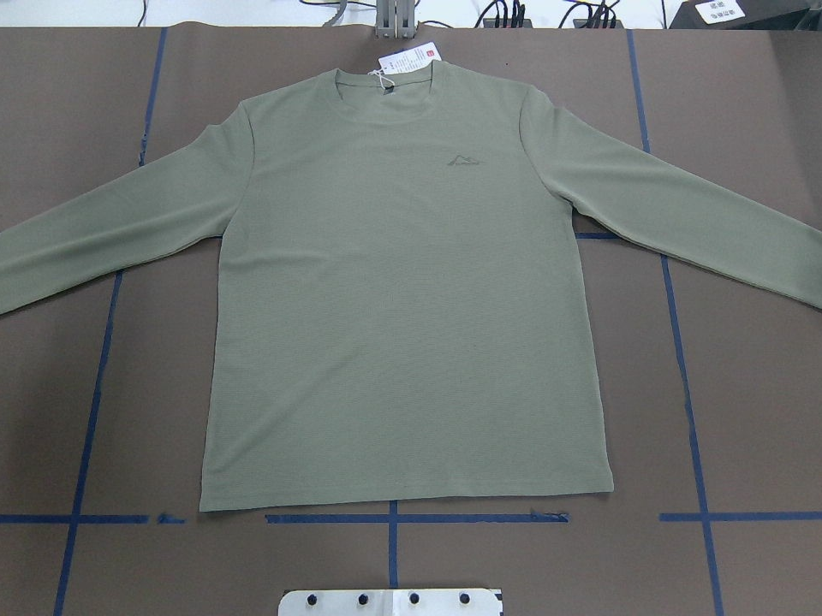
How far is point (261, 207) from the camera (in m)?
0.912
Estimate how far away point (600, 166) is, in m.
0.938
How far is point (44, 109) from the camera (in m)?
0.976
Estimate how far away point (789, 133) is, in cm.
97.7
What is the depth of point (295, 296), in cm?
85.8
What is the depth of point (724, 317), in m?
0.859
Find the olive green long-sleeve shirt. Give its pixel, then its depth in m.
(400, 314), 0.850 m
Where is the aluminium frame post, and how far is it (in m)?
(394, 19), 0.990 m
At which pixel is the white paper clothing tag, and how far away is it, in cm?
(422, 55), 102.0 cm
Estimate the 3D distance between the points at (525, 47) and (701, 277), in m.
0.489
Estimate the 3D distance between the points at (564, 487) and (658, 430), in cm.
15.1
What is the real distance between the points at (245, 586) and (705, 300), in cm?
73.0
